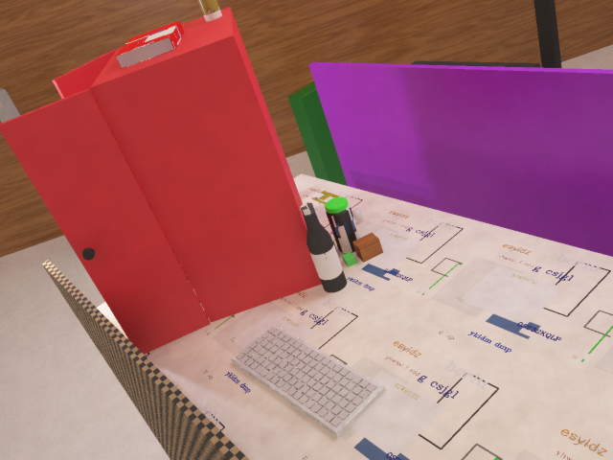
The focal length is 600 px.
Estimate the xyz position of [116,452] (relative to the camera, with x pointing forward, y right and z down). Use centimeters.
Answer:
(226.5, -71.7, 83.9)

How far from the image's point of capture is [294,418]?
1.15m

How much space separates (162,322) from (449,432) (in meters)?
0.75

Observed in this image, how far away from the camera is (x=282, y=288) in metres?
1.49

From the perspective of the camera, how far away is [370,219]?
168.3 centimetres

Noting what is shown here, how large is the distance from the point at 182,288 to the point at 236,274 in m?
0.13

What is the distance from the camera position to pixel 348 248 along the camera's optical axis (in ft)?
5.11

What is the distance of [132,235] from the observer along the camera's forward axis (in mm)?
1345

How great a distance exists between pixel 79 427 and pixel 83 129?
1662mm

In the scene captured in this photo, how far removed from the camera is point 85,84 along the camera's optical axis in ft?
4.90

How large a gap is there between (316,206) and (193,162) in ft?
2.02

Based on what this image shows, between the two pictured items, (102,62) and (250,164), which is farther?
(102,62)

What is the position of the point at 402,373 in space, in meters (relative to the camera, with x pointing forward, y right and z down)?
(1.162, 0.186, 0.277)

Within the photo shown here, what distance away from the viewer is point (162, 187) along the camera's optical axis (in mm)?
1322

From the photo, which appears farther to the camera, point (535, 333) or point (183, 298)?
point (183, 298)

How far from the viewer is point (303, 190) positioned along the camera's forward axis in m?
1.98

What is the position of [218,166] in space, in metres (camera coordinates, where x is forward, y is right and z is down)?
(1.316, -0.192, -0.139)

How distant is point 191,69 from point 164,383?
24.16 inches

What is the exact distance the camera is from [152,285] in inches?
55.48

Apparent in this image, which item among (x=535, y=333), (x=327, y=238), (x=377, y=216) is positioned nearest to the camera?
(x=535, y=333)

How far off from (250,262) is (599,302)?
75.5 centimetres

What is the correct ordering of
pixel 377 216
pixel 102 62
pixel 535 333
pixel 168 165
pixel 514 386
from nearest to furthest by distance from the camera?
pixel 514 386
pixel 535 333
pixel 168 165
pixel 102 62
pixel 377 216
